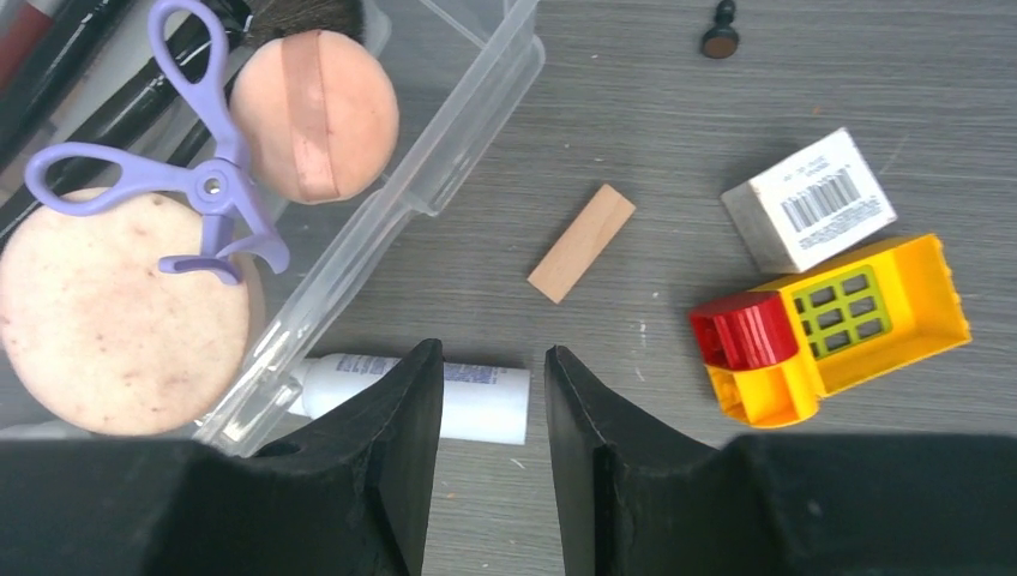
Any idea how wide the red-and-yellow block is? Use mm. roughly 68 mm
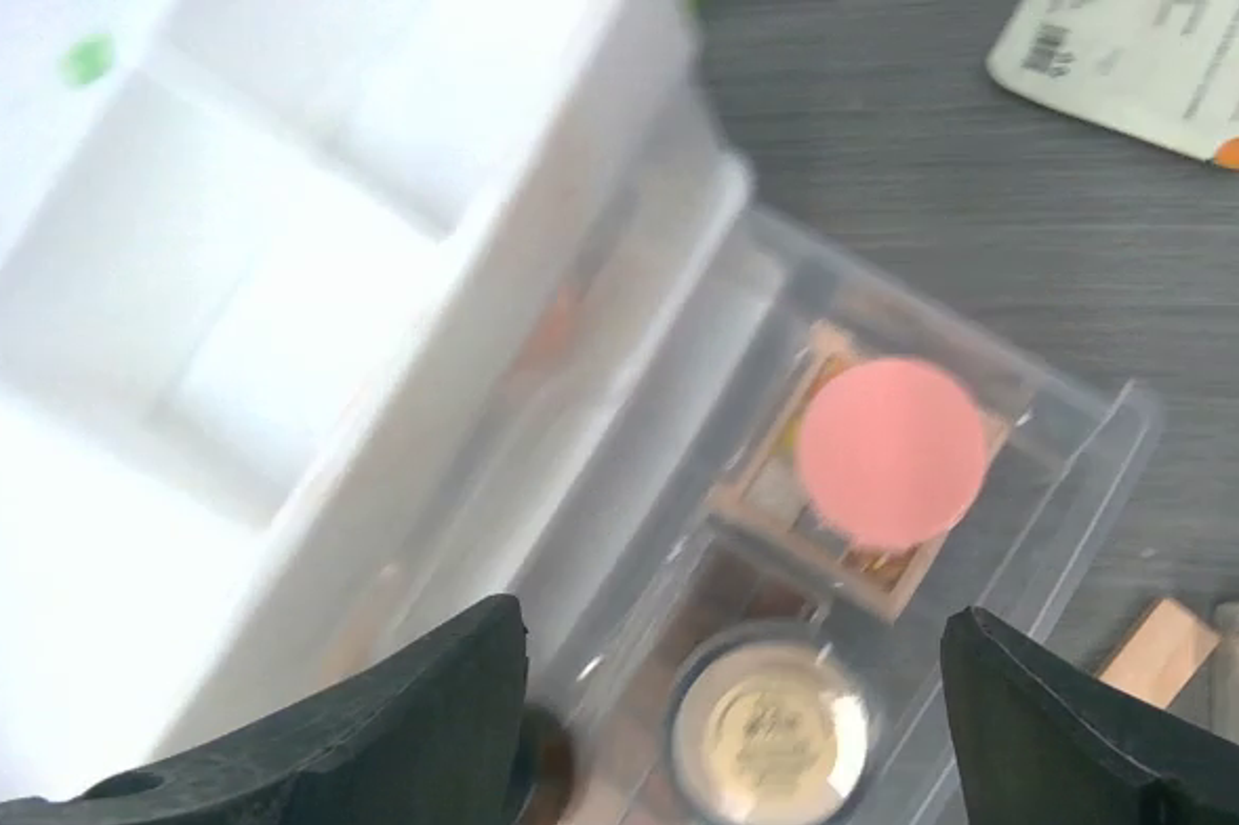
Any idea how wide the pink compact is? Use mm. roughly 55 mm
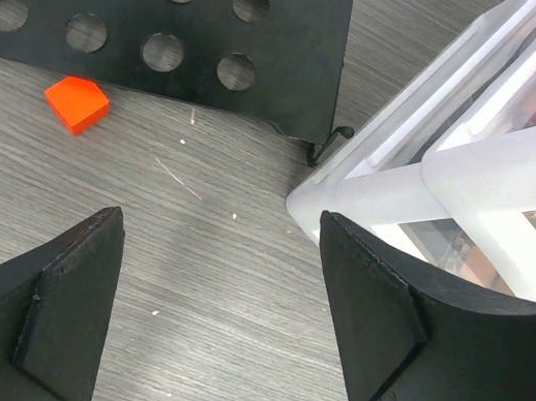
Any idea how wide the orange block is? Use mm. roughly 26 mm
